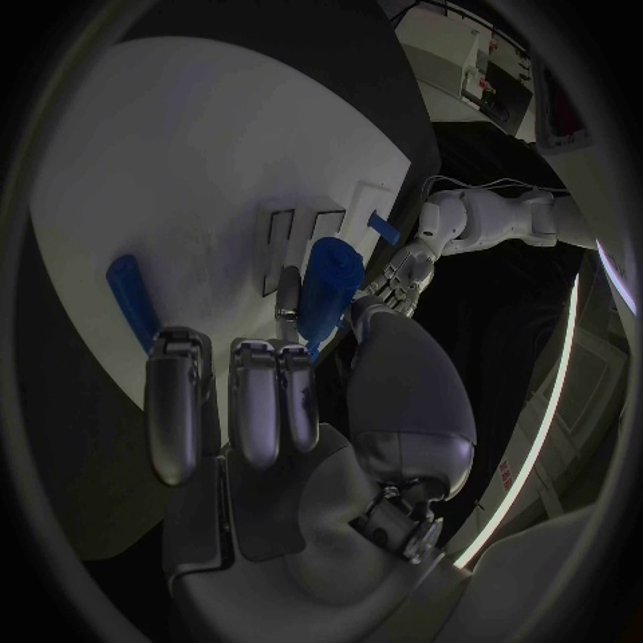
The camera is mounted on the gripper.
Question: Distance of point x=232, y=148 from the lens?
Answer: 6.8 centimetres.

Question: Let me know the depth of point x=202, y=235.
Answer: 8.1 centimetres.

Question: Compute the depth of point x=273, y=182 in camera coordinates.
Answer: 9.8 centimetres.

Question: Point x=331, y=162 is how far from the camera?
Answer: 12.4 centimetres.

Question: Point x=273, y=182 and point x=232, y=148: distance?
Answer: 3.4 centimetres.

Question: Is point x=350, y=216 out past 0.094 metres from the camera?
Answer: Yes.

